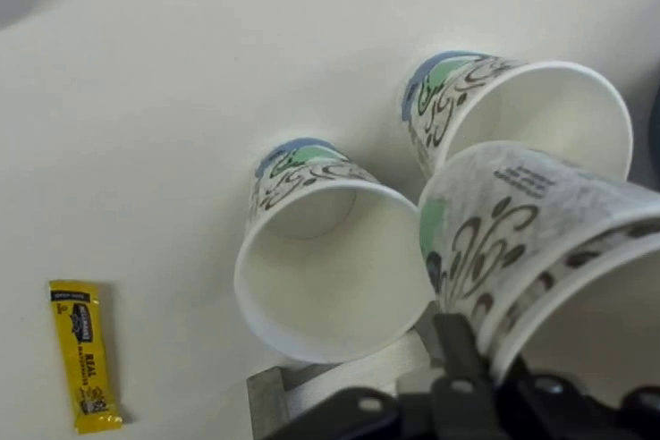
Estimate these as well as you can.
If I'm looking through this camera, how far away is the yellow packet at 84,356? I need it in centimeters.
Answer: about 38.7 cm
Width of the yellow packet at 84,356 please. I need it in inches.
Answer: about 1.1 in
